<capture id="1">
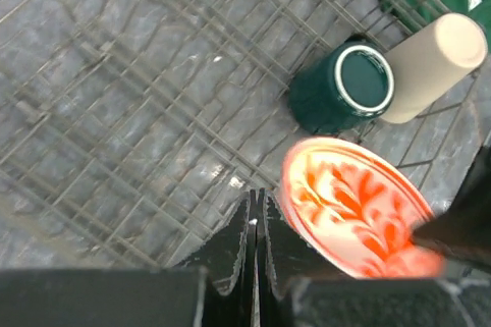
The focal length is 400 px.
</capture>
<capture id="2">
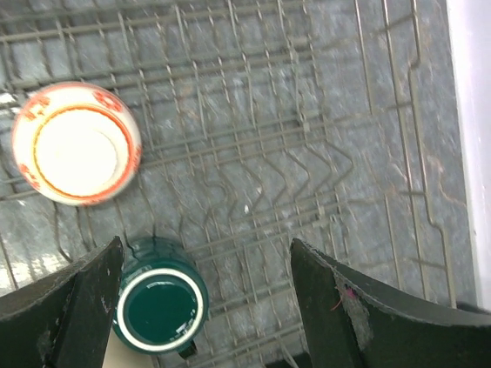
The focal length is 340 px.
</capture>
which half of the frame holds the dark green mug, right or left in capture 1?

right

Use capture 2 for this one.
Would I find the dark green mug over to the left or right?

left

